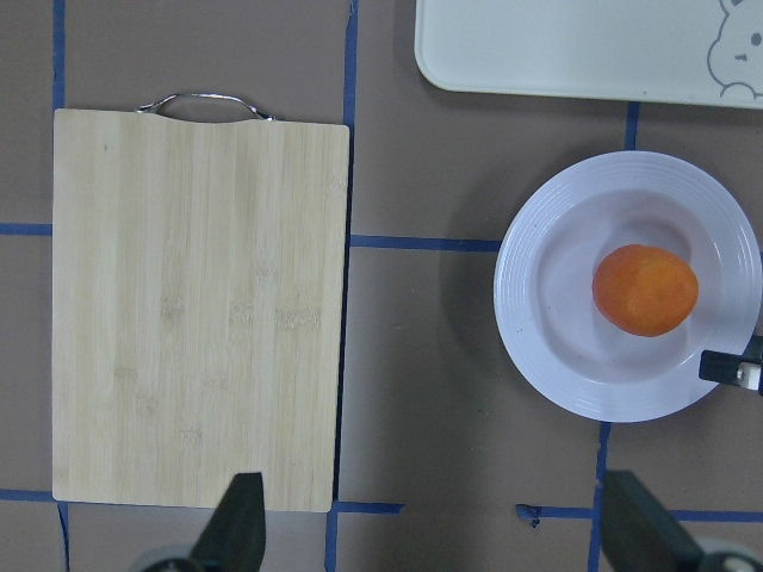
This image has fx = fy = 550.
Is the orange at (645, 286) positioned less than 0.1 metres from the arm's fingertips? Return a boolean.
false
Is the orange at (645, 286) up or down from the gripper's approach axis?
up
